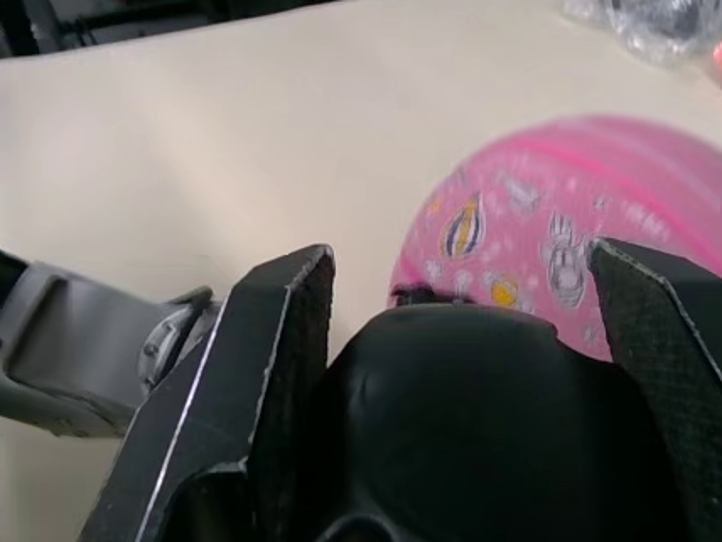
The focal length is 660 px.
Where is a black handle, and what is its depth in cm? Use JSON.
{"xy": [483, 448], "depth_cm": 6.6}
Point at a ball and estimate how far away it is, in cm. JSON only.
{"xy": [651, 210], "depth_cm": 20.9}
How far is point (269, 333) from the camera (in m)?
0.068
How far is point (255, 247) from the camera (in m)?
0.452
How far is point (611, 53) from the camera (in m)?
0.709
